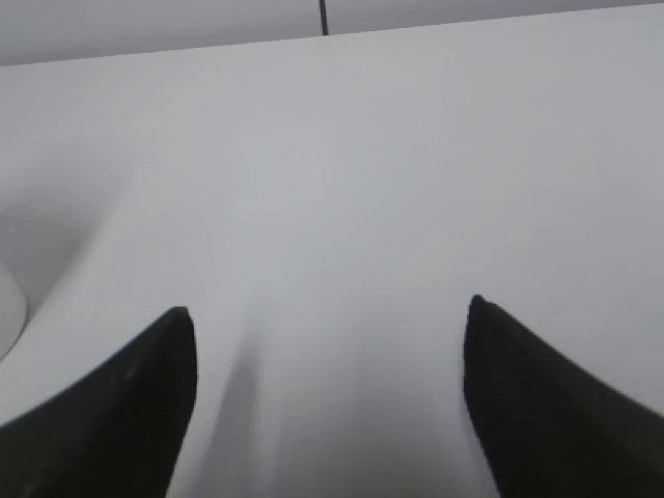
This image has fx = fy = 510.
- distance camera to the spot at pixel (257, 100): 29.5 cm
- depth to the spot at pixel (203, 241): 20.6 cm
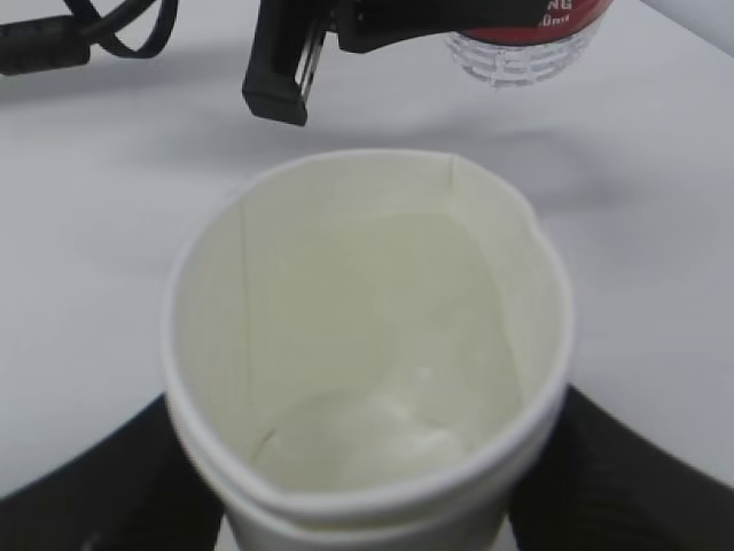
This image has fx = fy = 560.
- distance camera to the spot at pixel (703, 54): 42.4 cm
- depth to the spot at pixel (38, 225): 29.6 cm
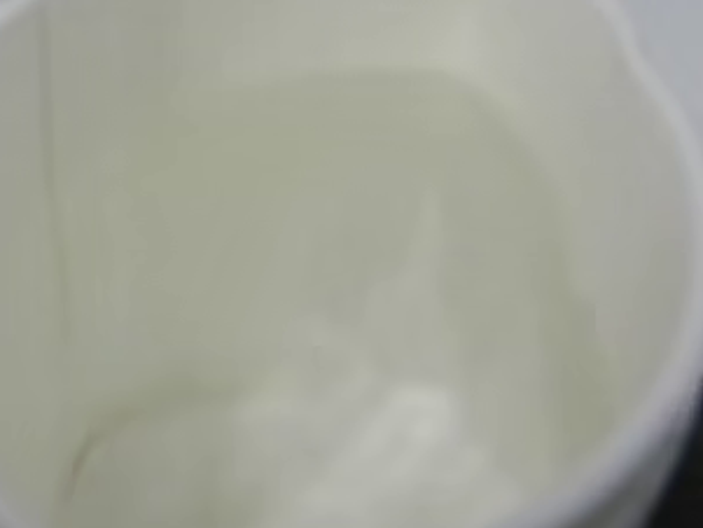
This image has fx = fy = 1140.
- distance camera to the spot at pixel (318, 272): 13.8 cm
- depth to the spot at pixel (412, 218): 13.2 cm
